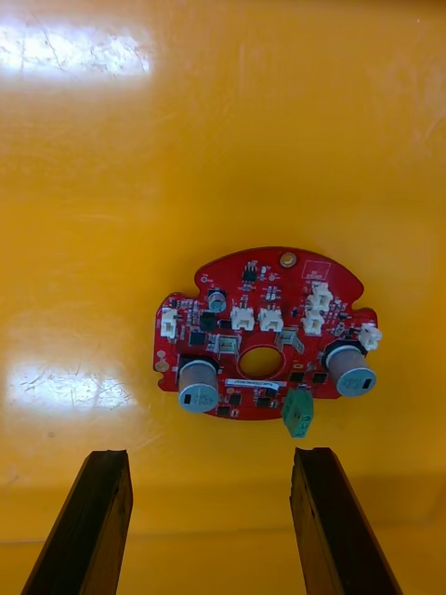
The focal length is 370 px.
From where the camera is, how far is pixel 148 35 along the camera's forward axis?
0.377 feet

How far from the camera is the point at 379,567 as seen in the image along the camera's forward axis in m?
0.07

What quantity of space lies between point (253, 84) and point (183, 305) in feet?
0.27

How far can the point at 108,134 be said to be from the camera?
125 millimetres

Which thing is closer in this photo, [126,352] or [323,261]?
[323,261]

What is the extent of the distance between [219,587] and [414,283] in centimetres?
18.0

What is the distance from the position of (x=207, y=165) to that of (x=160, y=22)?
0.151 ft

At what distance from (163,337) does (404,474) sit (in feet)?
0.54

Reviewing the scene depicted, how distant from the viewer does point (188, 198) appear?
13.5 centimetres

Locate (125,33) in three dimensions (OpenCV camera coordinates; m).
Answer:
(-0.028, -0.081, 0.114)

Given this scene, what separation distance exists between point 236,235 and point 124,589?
186mm

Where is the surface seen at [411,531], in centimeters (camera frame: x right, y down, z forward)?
(11.8, 14.6, 21.6)

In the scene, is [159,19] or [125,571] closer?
[159,19]

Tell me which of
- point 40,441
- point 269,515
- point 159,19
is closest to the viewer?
point 159,19

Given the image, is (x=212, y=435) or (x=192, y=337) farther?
(x=212, y=435)

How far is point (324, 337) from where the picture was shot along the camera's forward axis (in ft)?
0.50

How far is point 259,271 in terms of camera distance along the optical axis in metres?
0.14

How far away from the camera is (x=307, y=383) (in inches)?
6.48

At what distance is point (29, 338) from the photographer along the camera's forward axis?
0.495ft

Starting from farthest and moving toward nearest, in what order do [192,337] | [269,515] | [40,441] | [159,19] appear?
[269,515], [40,441], [192,337], [159,19]

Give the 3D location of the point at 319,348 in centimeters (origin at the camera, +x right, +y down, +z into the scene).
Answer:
(4.4, 2.5, 15.4)

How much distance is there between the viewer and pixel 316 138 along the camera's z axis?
0.13 metres

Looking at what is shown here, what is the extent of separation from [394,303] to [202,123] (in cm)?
11.1
